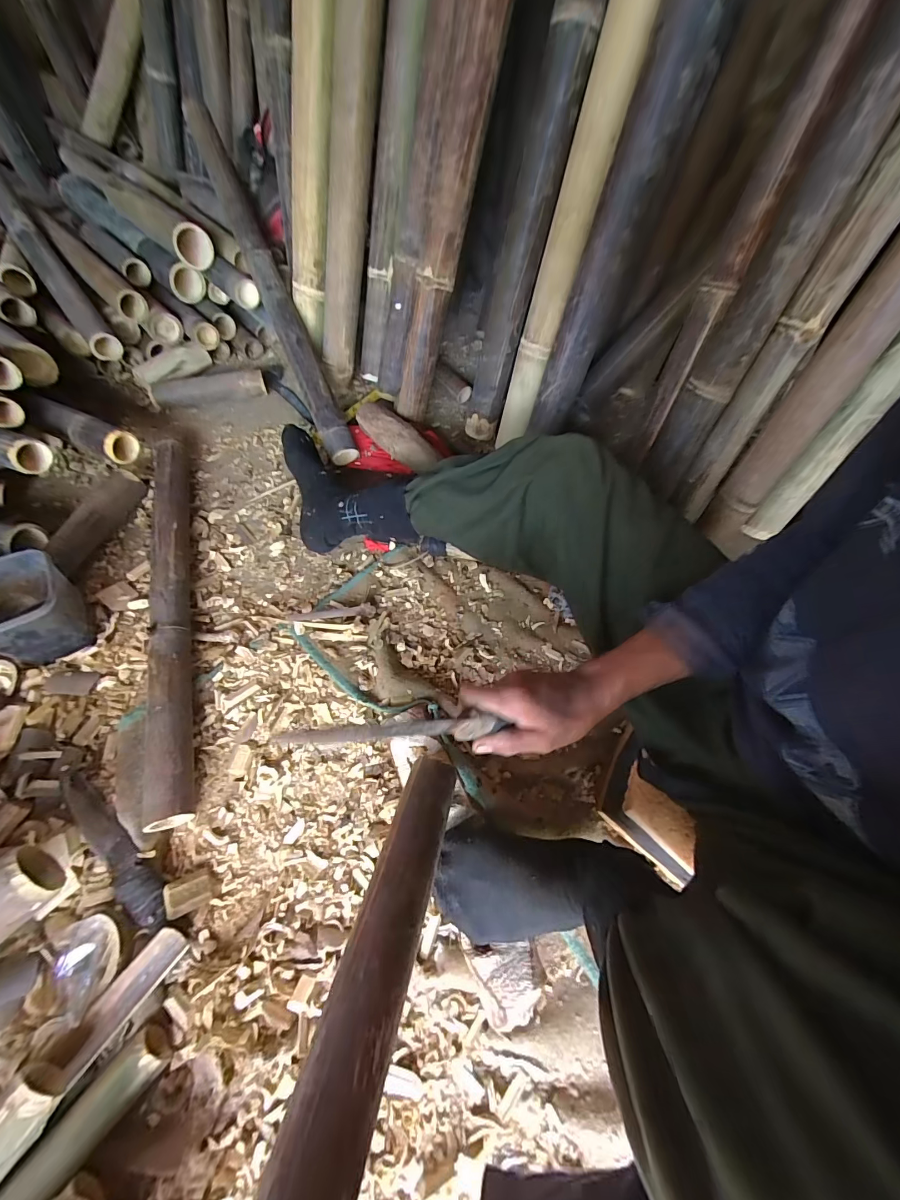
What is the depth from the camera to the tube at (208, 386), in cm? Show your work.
Opposite edges: (150, 397), (264, 381)
Actual span across the view ≈ 25.0 cm
Span in pixels = sqrt((264 - 150)^2 + (397 - 381)^2) = 115 px
Focal length ≈ 410 px
Depth = focal length * actual span / span in pixels = 410 * 25.0 / 115 = 89.1 cm
